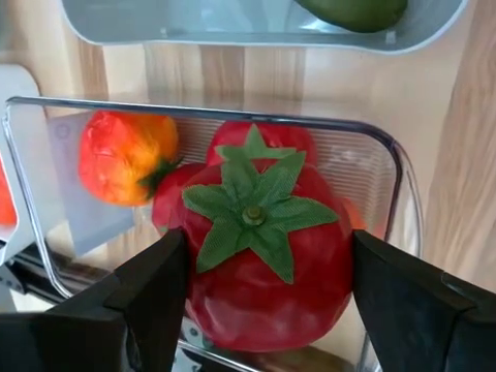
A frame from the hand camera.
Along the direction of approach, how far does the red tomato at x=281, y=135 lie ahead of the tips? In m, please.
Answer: Still 0.080 metres.
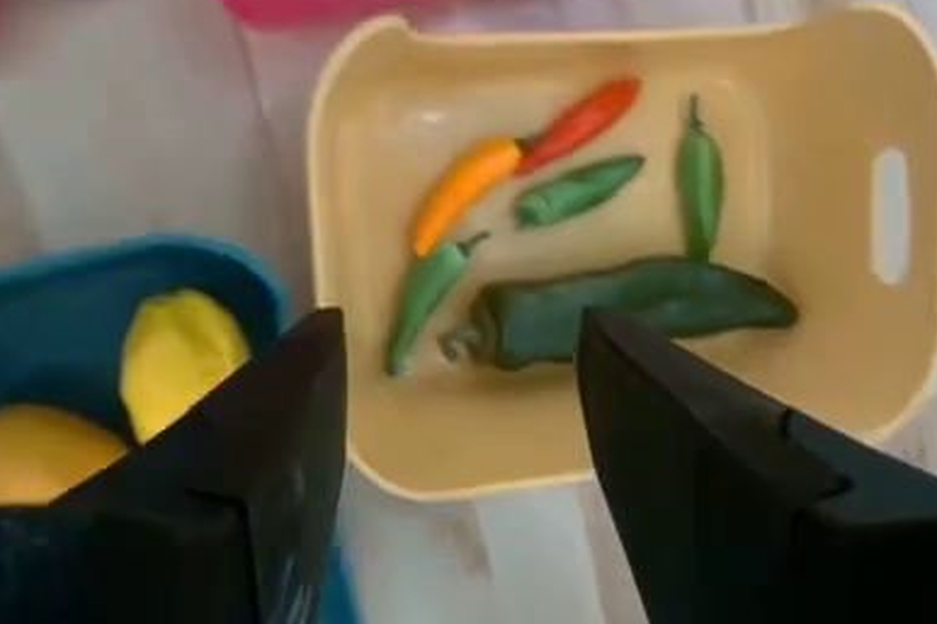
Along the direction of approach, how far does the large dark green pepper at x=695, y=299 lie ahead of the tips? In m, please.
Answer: Still 0.172 metres.
